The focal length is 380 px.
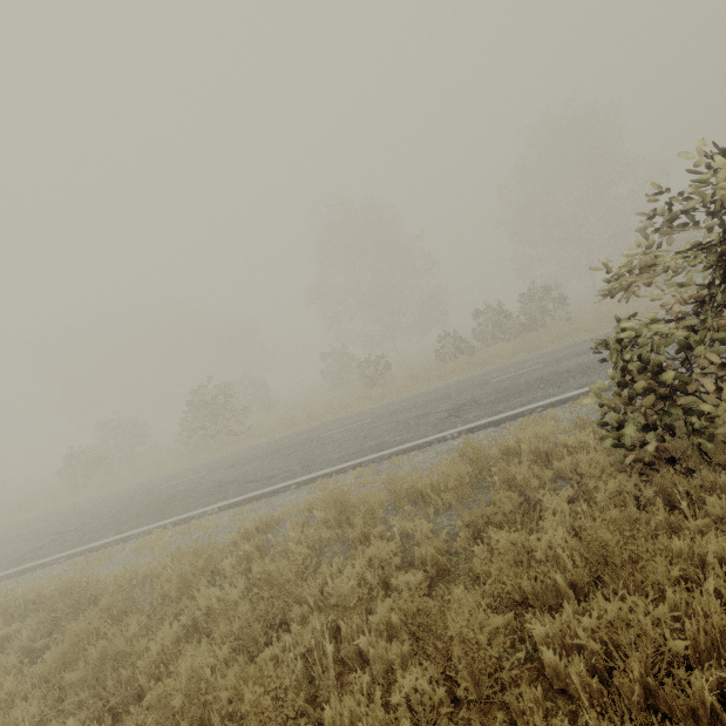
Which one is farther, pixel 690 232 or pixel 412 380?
pixel 690 232

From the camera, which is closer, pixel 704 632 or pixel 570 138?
pixel 704 632

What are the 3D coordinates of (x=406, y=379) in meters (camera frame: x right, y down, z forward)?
(2.52, 0.98, 21.70)

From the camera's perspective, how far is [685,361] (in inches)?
157

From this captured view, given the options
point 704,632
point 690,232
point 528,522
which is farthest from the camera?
point 690,232

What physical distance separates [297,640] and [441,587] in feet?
5.43

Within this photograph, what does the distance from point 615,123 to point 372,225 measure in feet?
82.3

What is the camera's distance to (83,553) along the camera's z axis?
8.74 meters

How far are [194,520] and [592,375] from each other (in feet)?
33.2

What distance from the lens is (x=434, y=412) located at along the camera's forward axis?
10.6m

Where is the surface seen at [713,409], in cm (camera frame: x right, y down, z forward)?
(372, 50, 393)

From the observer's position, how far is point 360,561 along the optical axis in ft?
14.3

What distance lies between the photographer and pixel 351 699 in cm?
269

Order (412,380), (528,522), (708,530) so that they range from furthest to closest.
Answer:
1. (412,380)
2. (528,522)
3. (708,530)

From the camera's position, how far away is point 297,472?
30.7ft

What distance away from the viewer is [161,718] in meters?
3.05

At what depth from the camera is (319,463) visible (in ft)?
30.9
